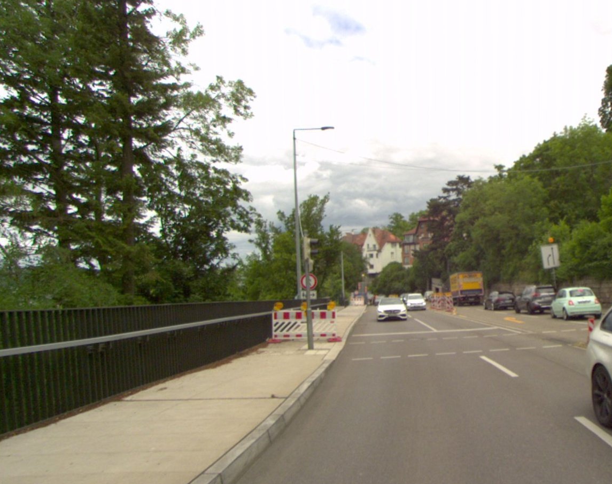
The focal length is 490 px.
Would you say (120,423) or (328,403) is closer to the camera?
(120,423)

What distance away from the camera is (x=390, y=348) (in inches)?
577

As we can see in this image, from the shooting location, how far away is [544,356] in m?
10.4

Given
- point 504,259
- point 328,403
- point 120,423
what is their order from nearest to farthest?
point 120,423, point 328,403, point 504,259

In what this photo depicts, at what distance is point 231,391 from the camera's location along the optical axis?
8679 mm

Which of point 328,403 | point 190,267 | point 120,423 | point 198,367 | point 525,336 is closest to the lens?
point 120,423

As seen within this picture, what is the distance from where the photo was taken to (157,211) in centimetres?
1762

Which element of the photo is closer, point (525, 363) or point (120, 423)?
point (120, 423)

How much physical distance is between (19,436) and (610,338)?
649cm

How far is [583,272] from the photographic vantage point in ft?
86.9

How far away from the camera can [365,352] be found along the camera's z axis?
561 inches

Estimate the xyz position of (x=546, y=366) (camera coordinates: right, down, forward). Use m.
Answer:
(5.00, 2.58, 9.15)

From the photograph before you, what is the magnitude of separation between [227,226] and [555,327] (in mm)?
12929

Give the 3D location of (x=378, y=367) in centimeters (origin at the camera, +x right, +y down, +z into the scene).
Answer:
(170, 291, 1116)

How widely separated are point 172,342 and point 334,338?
793cm

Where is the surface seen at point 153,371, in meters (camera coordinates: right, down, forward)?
(-2.44, 2.24, 9.21)

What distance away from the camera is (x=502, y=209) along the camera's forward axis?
155 ft

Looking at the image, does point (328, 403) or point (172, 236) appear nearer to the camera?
point (328, 403)

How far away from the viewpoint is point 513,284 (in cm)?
4316

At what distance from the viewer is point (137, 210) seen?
16.6 metres

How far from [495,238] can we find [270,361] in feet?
136

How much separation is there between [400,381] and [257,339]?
768 cm

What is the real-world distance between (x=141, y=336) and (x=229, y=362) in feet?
14.2
